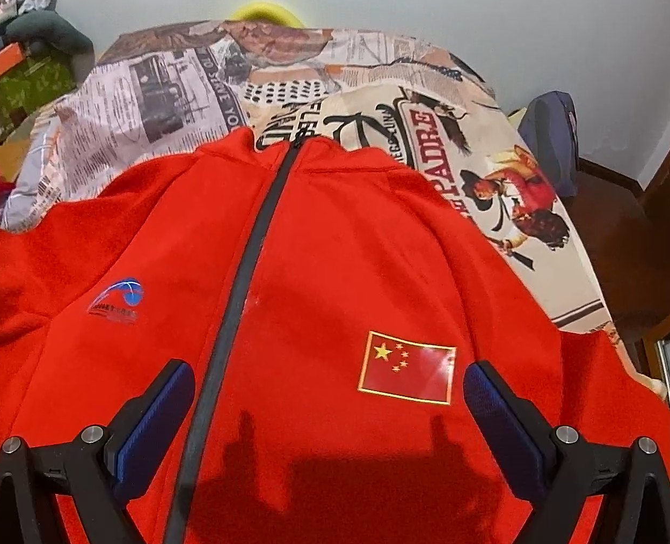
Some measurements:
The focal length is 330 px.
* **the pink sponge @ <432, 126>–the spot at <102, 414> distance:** Pink sponge not visible.
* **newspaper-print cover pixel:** <380, 80>
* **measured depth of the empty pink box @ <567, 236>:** No empty pink box in view.
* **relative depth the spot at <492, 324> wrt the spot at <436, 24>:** -725 mm.
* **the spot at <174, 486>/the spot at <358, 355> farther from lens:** The spot at <358, 355>.
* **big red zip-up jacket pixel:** <315, 294>
